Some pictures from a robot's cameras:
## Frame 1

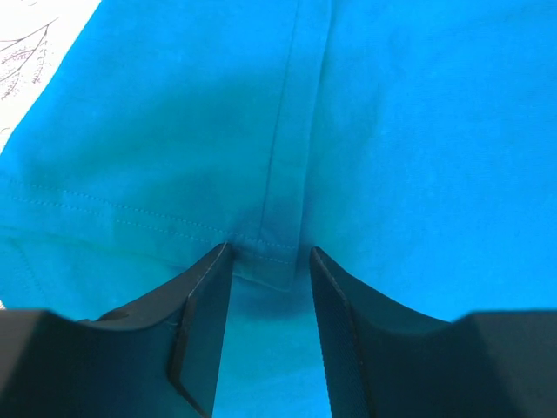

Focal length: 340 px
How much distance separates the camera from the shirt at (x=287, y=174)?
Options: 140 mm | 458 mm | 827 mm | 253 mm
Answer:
140 mm
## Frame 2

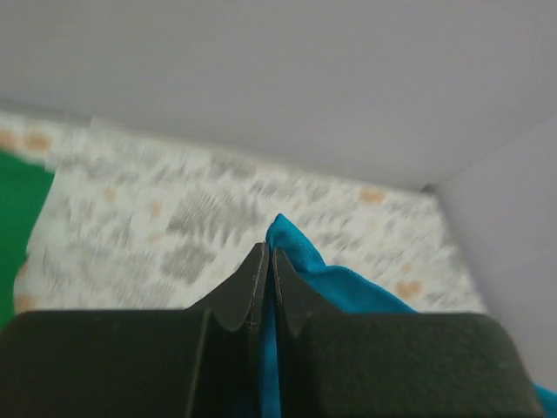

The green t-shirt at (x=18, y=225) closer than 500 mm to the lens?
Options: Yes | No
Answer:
Yes
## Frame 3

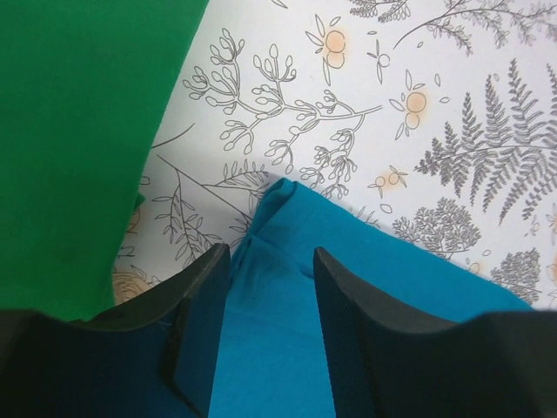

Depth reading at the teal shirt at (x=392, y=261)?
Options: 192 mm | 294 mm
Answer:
192 mm
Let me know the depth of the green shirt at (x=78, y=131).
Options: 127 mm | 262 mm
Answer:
127 mm
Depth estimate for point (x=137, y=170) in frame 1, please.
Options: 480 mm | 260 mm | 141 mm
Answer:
141 mm
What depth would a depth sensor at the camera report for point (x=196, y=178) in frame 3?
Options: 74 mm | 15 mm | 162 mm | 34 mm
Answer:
162 mm
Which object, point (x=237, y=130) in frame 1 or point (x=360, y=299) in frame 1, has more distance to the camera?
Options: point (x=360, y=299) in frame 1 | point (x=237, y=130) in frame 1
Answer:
point (x=237, y=130) in frame 1
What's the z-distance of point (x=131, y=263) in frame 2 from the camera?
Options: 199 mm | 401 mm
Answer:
401 mm
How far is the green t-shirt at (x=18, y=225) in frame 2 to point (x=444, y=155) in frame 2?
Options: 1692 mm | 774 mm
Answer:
774 mm
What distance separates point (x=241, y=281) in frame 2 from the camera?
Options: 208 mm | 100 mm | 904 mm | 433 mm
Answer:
100 mm
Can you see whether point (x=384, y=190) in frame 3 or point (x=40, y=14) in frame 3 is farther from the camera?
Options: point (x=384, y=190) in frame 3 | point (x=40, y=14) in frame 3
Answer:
point (x=384, y=190) in frame 3
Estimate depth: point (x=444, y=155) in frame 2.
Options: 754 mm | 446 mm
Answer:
754 mm
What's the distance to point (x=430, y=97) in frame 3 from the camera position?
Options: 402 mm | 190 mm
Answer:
190 mm
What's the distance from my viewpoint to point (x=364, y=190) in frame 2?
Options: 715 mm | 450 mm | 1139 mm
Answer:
715 mm
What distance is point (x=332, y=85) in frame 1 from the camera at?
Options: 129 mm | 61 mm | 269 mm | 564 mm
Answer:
129 mm
